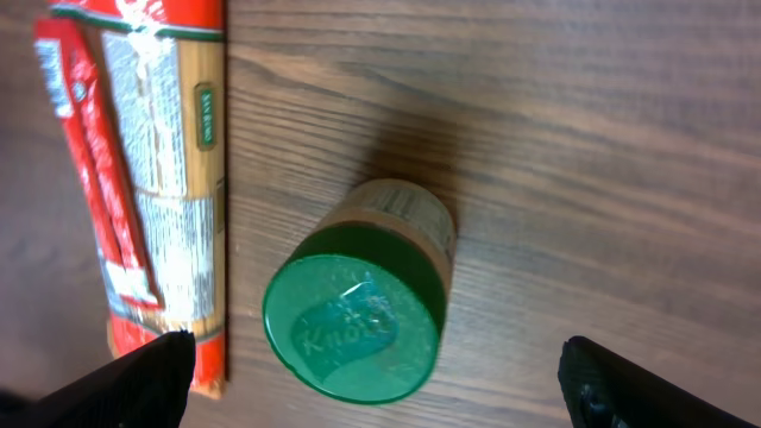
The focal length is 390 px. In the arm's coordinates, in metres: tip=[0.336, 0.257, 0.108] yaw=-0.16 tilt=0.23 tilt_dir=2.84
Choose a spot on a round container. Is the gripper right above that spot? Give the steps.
Round container: pixel (354, 309)
Going straight down, the gripper lands at: (400, 283)
Error right in the image ≈ -0.015 m
Error up in the image ≈ -0.012 m
Image right, in the arm's axes = (cos(yaw), sin(yaw)) = (cos(-0.16), sin(-0.16)) = (0.987, -0.159)
Image up, in the arm's axes = (-sin(yaw), cos(yaw)) = (0.159, 0.987)
Move = error right × image right + error up × image up = -0.015 × (0.987, -0.159) + (-0.012) × (0.159, 0.987) = (-0.017, -0.009) m
Goal = tip + move = (0.336, 0.257) + (-0.017, -0.009) = (0.319, 0.248) m
Length of the move = √((-0.017)² + (-0.009)²) = 0.019 m
Lined up (within 0.02 m)? 0.019 < 0.02, so yes
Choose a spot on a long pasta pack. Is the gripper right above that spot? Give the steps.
Long pasta pack: pixel (131, 52)
Going straight down, the gripper lands at: (400, 283)
Error right in the image ≈ -0.131 m
Error up in the image ≈ 0.068 m
Image right, in the arm's axes = (cos(yaw), sin(yaw)) = (cos(-0.16), sin(-0.16)) = (0.987, -0.159)
Image up, in the arm's axes = (-sin(yaw), cos(yaw)) = (0.159, 0.987)
Move = error right × image right + error up × image up = -0.131 × (0.987, -0.159) + 0.068 × (0.159, 0.987) = (-0.118, 0.088) m
Goal = tip + move = (0.336, 0.257) + (-0.118, 0.088) = (0.218, 0.345) m
Length of the move = √((-0.118)² + 0.088²) = 0.147 m
Lined up (within 0.02 m)? 0.147 ≥ 0.02, so no
